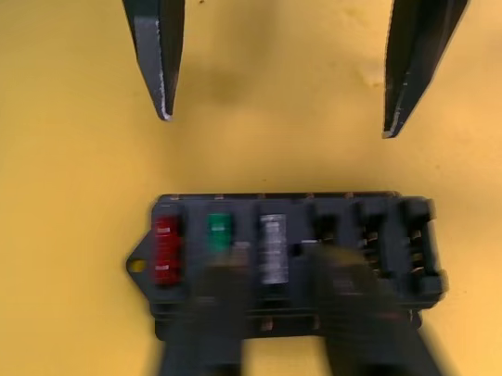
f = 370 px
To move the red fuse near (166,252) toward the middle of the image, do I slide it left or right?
right
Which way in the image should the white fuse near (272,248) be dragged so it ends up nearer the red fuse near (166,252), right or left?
left
